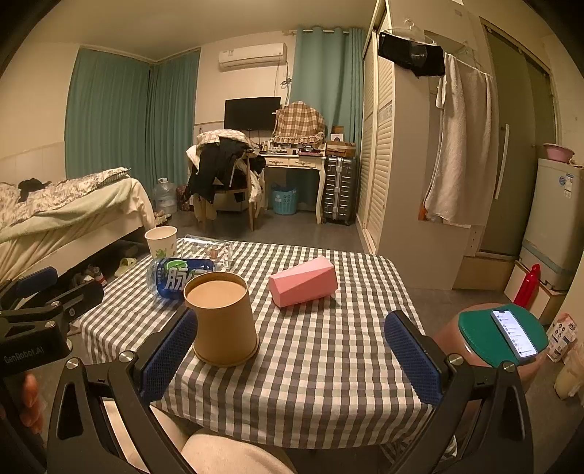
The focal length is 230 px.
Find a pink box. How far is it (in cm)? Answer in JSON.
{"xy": [303, 280], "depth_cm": 33.0}
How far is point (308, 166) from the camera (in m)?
2.18
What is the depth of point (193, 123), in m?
2.65
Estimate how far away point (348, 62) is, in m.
1.96
